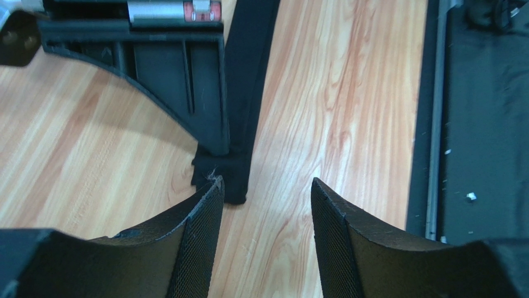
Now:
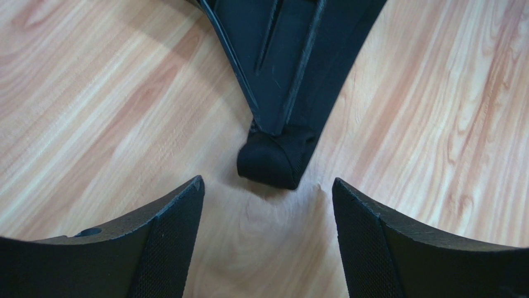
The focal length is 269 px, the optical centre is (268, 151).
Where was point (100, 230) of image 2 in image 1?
on the gripper
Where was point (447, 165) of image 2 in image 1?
[326, 113]
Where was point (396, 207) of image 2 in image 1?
[289, 154]
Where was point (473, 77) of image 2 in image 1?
[339, 39]
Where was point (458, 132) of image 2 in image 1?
[332, 85]
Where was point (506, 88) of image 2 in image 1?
[367, 41]
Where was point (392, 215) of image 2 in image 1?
on the gripper
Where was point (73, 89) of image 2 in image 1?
[19, 131]
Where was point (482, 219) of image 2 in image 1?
[359, 146]
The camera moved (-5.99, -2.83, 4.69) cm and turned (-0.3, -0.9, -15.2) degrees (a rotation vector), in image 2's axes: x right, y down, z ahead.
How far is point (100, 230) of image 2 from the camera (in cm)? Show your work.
Same point in image 1: it moves with the camera, so can't triangulate
Estimated depth ≈ 7.8 cm
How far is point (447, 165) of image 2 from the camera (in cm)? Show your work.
Same point in image 1: (326, 113)
Lens distortion: small
Without the rotation = (326, 113) rotated by (0.3, 0.9, 15.2) degrees = (339, 129)
Disparity in x = 339 − 447 = -108 px
Pixels from centre = 339 − 268 = 71 px
Depth = (focal length × move right − pixels from centre × move ahead) / disparity = (269 × (-5.99) − 71 × 4.69) / (-108) = (-1611.31 − 332.99) / (-108) = -1944.3 / (-108) = 18.0 cm
